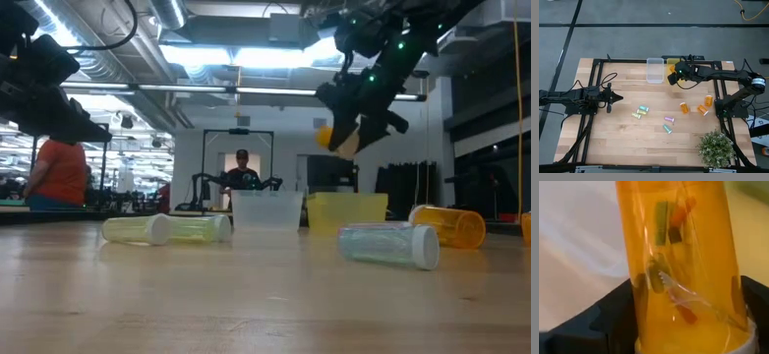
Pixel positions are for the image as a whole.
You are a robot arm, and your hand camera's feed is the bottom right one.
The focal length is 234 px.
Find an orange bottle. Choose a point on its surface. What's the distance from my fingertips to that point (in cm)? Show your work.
Where the fingertips would meet: at (692, 290), depth ≈ 10.9 cm
Orange bottle: at (681, 257), depth ≈ 7.3 cm
Forward = object depth - fingertip depth = 7.3 - 10.9 = -3.6 cm
Right of the fingertips ≈ -0.7 cm
Down from the fingertips ≈ -1.6 cm
Total distance = √(forward² + right² + down²) = √((-3.6)² + (-0.7)² + (-1.6)²) = 4.0 cm
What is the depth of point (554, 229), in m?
0.28
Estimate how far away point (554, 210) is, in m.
0.29
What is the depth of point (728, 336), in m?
0.07
